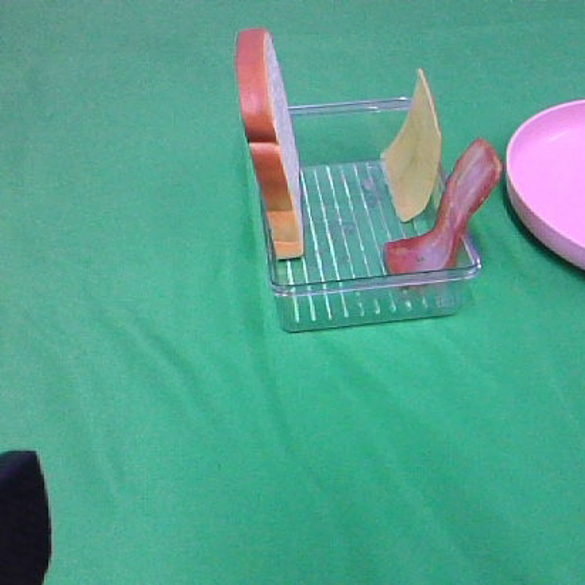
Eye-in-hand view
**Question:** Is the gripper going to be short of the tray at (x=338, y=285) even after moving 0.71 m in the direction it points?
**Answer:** No

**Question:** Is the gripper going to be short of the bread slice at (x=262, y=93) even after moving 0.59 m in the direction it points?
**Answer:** No

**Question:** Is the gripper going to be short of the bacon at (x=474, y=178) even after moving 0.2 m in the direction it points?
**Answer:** Yes

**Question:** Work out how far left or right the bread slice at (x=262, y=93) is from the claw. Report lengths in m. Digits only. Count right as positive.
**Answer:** -0.033

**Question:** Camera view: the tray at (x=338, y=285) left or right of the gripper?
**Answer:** right

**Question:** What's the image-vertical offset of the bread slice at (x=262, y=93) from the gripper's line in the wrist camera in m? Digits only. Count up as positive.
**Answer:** +0.045

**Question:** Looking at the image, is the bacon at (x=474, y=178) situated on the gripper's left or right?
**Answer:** right

